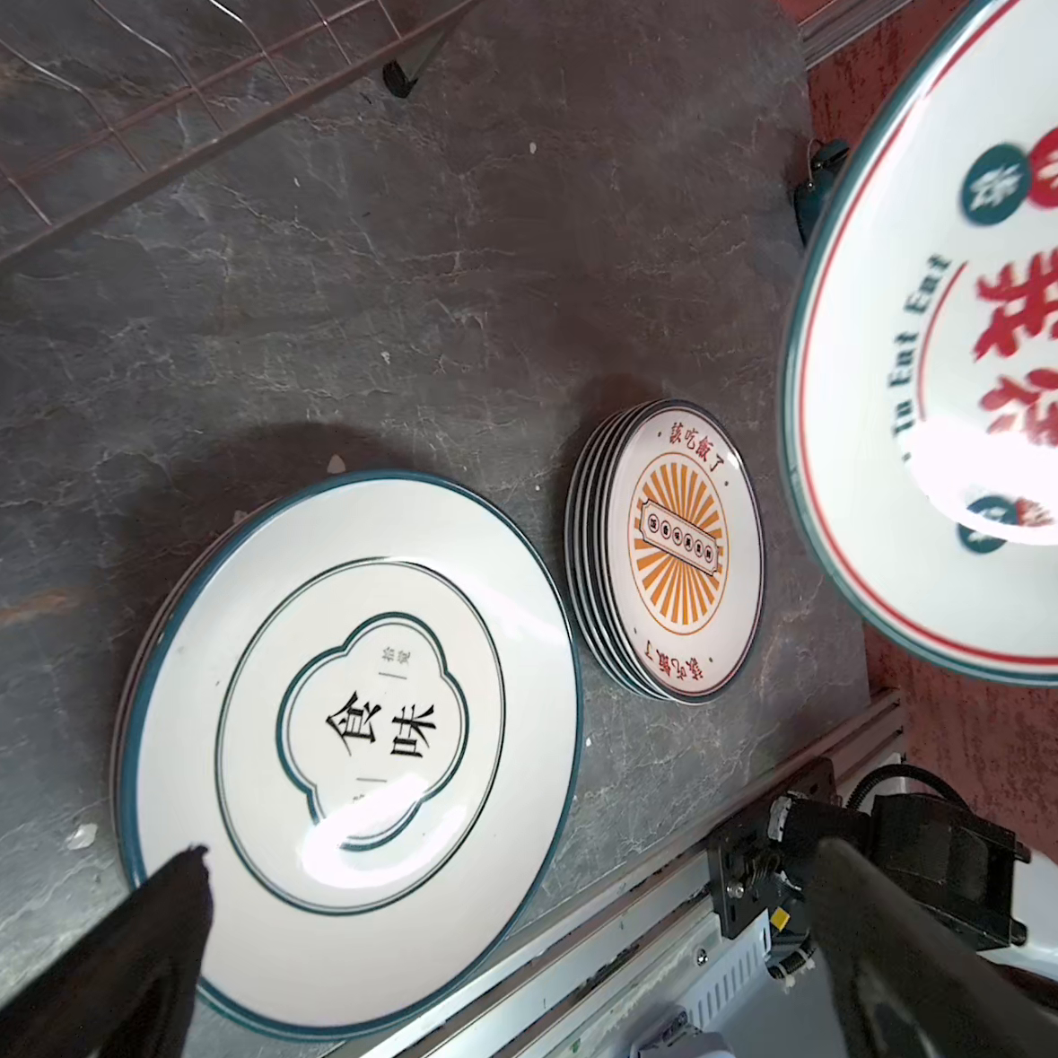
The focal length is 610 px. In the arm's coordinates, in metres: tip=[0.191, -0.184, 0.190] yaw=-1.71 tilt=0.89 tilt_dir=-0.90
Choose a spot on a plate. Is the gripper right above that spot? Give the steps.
Plate: pixel (352, 738)
Where the gripper would land: (213, 743)
Gap right in the image ~ 0.055 m
Gap up in the image ~ -0.005 m
Image right, in the arm's axes = (cos(yaw), sin(yaw)) = (cos(-1.71), sin(-1.71)) = (-0.139, -0.990)
Image up, in the arm's axes = (-sin(yaw), cos(yaw)) = (0.990, -0.139)
Move = gap right * image right + gap up * image up = 0.055 * (-0.139, -0.990) + (-0.005) * (0.990, -0.139) = (-0.013, -0.054) m
Target = tip + move = (0.191, -0.184) + (-0.013, -0.054) = (0.178, -0.238) m
Distance to move = sqrt((-0.013)**2 + (-0.054)**2) = 0.056 m
Lined up (within 0.02 m)? 0.056 >= 0.02, so no
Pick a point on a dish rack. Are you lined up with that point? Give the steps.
Dish rack: pixel (35, 118)
Where the gripper would land: (213, 743)
Gap right in the image ~ -0.063 m
Gap up in the image ~ 0.204 m
Image right, in the arm's axes = (cos(yaw), sin(yaw)) = (cos(-1.71), sin(-1.71)) = (-0.139, -0.990)
Image up, in the arm's axes = (-sin(yaw), cos(yaw)) = (0.990, -0.139)
Move = gap right * image right + gap up * image up = -0.063 * (-0.139, -0.990) + 0.204 * (0.990, -0.139) = (0.211, 0.034) m
Target = tip + move = (0.191, -0.184) + (0.211, 0.034) = (0.402, -0.150) m
Distance to move = sqrt(0.211**2 + 0.034**2) = 0.214 m
Lined up (within 0.02 m)? 0.214 >= 0.02, so no
